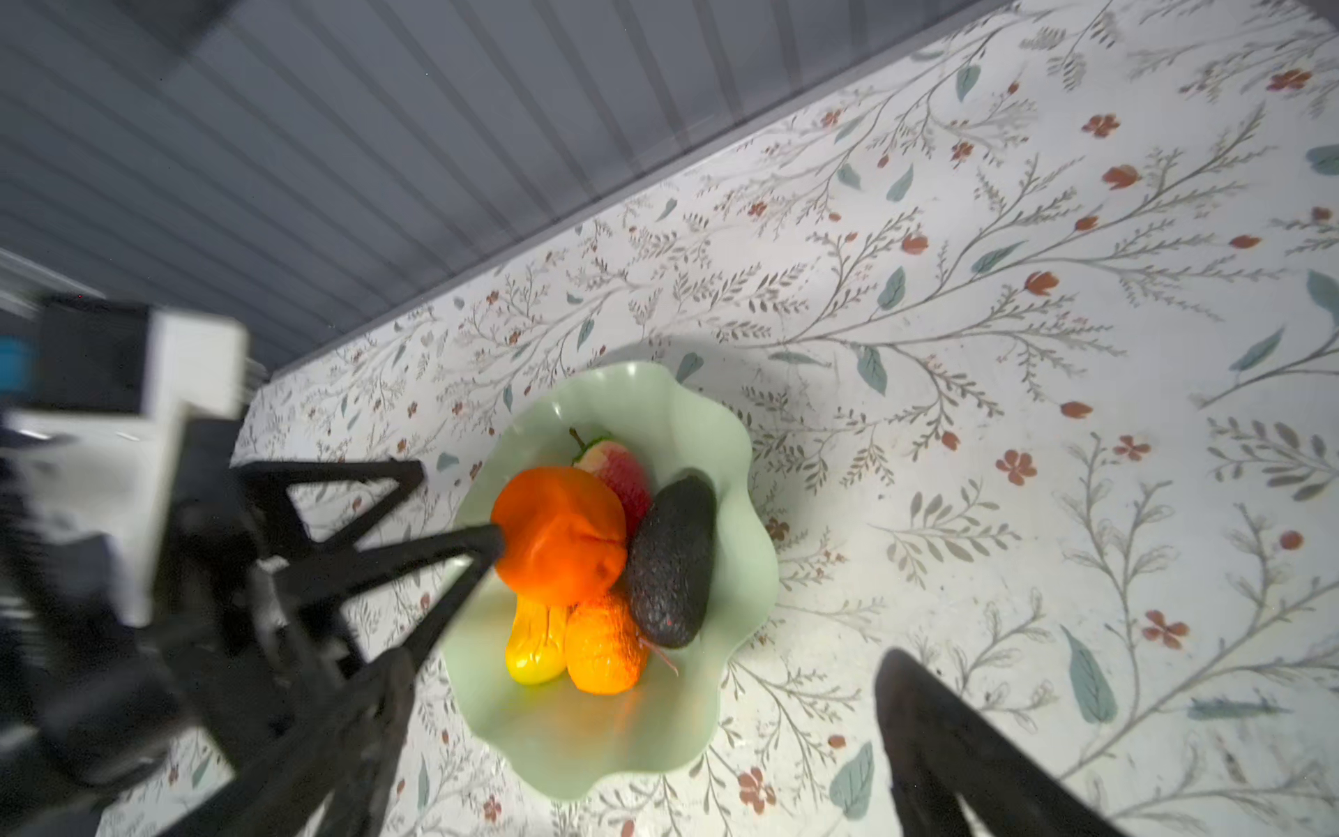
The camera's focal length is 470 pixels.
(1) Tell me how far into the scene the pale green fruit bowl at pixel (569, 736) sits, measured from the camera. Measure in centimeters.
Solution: That's 25.3 centimeters.
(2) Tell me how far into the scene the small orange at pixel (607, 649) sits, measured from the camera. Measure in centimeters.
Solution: That's 26.2 centimeters.
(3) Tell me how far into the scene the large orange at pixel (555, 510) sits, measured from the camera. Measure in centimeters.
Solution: That's 24.1 centimeters.
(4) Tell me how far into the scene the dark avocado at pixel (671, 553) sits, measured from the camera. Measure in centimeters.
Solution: That's 26.6 centimeters.
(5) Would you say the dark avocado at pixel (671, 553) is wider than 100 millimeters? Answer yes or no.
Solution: no
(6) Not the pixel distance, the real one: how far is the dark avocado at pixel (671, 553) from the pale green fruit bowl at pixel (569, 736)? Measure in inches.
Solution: 4.2 inches
